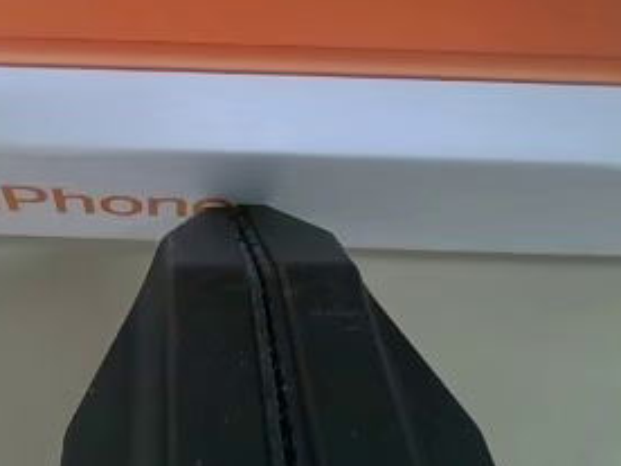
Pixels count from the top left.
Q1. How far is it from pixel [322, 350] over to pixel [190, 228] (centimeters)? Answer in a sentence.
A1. A string stretched from pixel [322, 350] to pixel [190, 228] would measure 2 centimeters.

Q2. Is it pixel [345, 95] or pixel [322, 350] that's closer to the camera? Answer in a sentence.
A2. Between pixel [345, 95] and pixel [322, 350], the one closer to the camera is pixel [322, 350].

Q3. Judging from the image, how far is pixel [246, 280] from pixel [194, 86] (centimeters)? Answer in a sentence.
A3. The distance separating pixel [246, 280] and pixel [194, 86] is roughly 2 centimeters.

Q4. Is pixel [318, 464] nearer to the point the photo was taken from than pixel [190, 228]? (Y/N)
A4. Y

